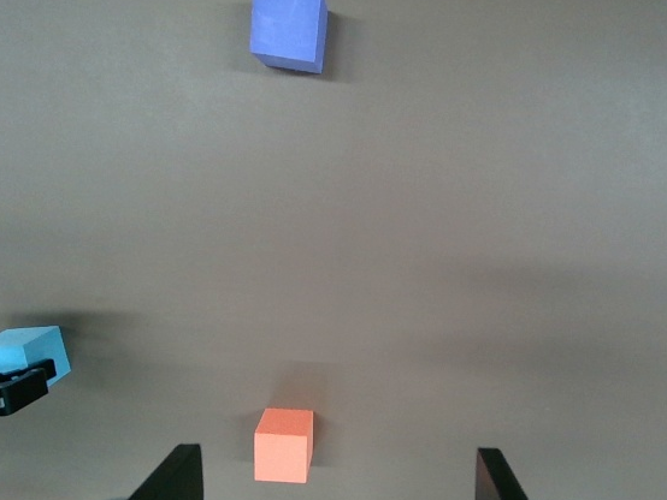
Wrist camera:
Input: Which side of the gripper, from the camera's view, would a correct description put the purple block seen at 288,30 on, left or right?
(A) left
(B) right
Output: A
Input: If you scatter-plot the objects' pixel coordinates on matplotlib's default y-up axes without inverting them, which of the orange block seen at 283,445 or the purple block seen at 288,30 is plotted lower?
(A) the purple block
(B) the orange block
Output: A
